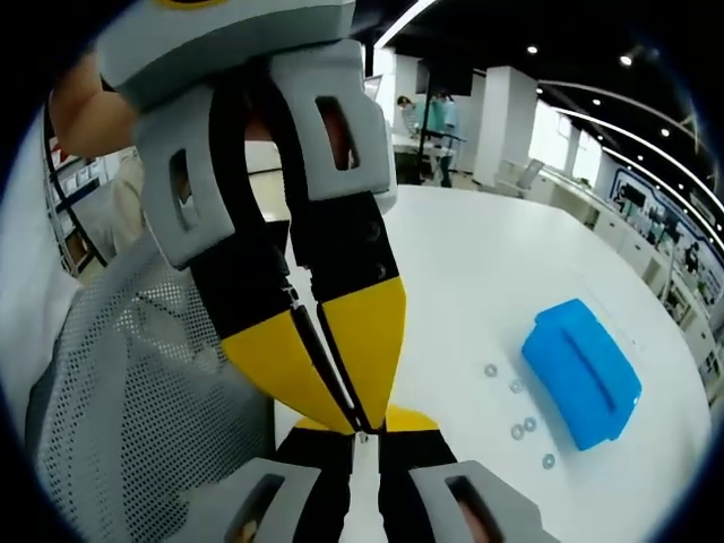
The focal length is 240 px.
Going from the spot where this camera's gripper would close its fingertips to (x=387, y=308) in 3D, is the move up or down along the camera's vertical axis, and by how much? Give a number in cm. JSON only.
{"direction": "up", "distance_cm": 5.6}

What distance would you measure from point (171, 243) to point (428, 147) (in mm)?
2144

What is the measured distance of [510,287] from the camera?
31.9cm

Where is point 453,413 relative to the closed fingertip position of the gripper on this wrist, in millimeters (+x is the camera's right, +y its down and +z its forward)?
(73, 48, 54)

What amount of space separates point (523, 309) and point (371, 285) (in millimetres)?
314

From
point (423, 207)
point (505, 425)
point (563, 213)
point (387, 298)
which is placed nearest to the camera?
point (387, 298)

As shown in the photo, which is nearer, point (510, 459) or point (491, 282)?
point (510, 459)

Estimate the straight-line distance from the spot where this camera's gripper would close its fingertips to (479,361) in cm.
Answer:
15.0

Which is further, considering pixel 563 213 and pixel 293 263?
pixel 563 213

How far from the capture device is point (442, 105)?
121.2 cm

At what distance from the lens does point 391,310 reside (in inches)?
2.58

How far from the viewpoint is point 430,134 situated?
140.9cm

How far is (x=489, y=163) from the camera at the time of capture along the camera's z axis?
3138mm

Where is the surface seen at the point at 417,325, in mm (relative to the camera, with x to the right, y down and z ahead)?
(58, 41, 258)

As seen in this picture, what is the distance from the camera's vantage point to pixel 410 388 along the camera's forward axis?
0.200 metres

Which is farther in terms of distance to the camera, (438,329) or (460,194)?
(460,194)

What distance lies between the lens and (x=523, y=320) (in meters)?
0.267

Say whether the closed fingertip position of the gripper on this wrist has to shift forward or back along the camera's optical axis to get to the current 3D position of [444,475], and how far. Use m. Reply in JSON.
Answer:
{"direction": "back", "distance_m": 0.075}

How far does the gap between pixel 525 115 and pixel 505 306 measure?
13.536 feet

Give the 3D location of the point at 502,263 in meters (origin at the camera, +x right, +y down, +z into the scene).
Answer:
(0.243, -0.044, 0.372)

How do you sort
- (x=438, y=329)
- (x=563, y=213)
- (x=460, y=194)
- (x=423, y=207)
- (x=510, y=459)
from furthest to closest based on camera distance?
(x=563, y=213), (x=460, y=194), (x=423, y=207), (x=438, y=329), (x=510, y=459)

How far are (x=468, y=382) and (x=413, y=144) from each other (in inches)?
84.61

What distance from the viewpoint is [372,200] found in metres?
0.059

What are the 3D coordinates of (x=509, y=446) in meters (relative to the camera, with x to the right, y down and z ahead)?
(0.128, 0.140, 0.149)

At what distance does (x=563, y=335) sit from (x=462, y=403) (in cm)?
19.3

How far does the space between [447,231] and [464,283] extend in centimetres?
16.5

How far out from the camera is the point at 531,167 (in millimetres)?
1571
